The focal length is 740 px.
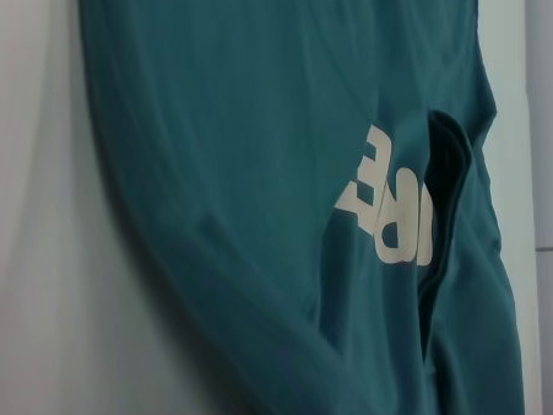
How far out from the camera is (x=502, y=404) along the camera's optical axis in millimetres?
466

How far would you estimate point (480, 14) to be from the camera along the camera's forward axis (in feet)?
2.178

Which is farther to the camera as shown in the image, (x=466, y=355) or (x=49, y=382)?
(x=466, y=355)

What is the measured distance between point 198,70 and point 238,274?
60mm

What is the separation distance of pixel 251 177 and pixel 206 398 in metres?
0.069

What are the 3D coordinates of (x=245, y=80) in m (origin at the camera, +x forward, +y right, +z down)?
(0.238, -0.010, -0.041)

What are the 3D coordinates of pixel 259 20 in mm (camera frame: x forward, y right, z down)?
(250, -6, -63)

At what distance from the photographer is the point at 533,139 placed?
98.4 cm

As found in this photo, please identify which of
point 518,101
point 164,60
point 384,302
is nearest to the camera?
point 164,60

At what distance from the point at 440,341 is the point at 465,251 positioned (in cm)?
5.3

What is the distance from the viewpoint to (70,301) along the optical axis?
0.569ft

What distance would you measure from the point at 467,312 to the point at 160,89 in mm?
306

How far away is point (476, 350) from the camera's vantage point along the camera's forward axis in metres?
0.454

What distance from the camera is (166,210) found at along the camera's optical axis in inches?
7.53

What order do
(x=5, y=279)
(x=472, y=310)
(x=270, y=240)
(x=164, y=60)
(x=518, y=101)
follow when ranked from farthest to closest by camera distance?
(x=518, y=101) → (x=472, y=310) → (x=270, y=240) → (x=164, y=60) → (x=5, y=279)

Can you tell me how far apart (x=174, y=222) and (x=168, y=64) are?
0.041 metres

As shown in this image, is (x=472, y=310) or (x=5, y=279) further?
(x=472, y=310)

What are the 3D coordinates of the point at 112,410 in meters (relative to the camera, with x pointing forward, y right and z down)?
(0.185, -0.040, 0.049)

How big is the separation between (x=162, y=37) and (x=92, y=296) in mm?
67

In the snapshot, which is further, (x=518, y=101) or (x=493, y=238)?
(x=518, y=101)

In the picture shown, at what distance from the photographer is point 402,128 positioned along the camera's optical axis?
386 millimetres

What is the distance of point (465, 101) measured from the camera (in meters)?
0.564

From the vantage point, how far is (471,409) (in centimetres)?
45.4
